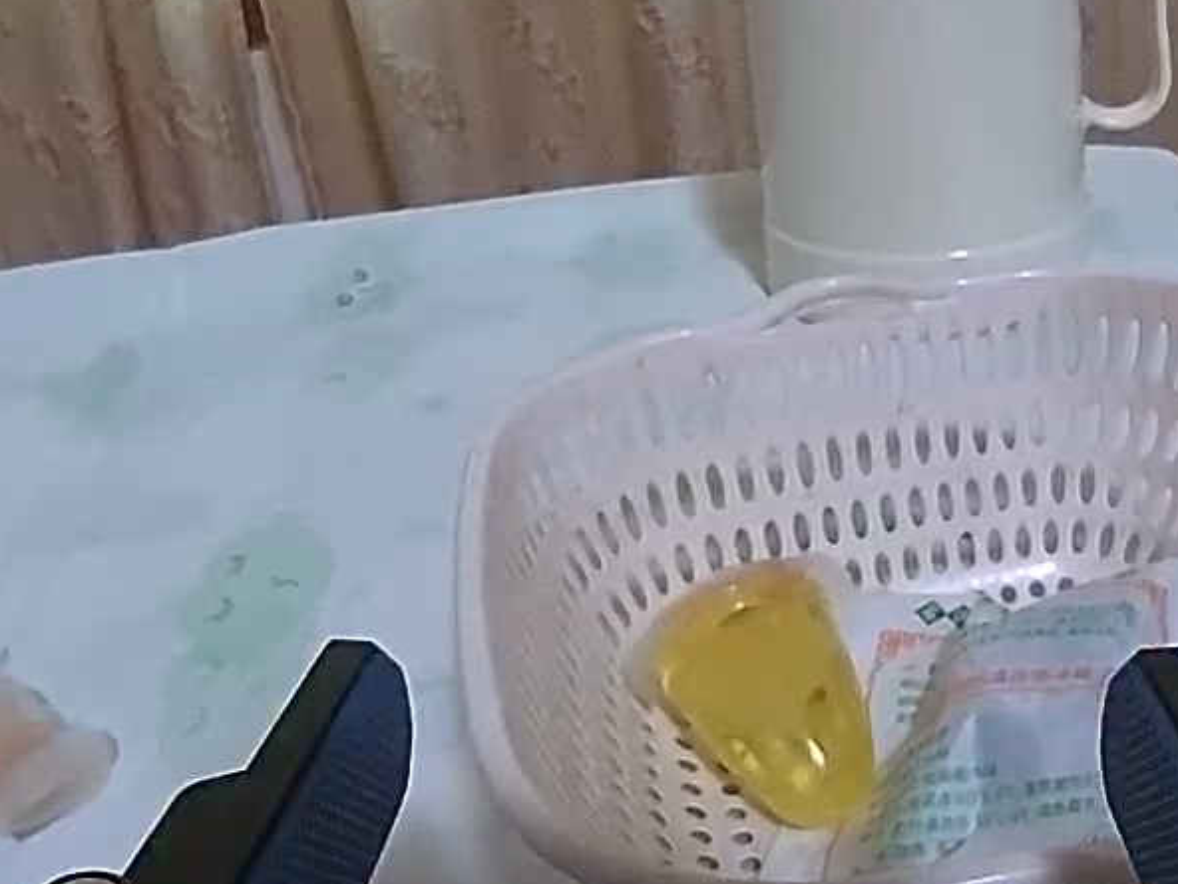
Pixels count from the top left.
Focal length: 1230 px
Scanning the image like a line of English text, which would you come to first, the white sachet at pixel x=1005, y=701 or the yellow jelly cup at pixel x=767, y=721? the yellow jelly cup
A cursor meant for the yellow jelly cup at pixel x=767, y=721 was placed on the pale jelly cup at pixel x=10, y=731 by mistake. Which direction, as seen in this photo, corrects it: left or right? right
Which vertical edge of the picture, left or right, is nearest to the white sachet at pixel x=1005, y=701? right
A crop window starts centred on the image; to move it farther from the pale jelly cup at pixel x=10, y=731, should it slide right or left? right
